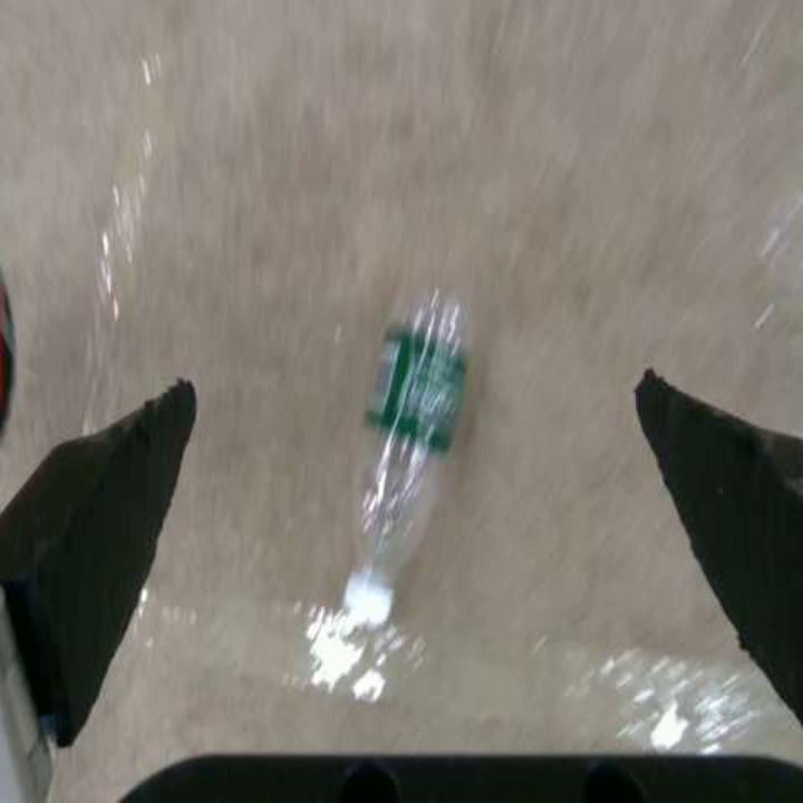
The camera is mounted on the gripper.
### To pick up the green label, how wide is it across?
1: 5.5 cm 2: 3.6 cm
1

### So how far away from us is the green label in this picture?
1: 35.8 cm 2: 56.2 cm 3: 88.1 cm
1

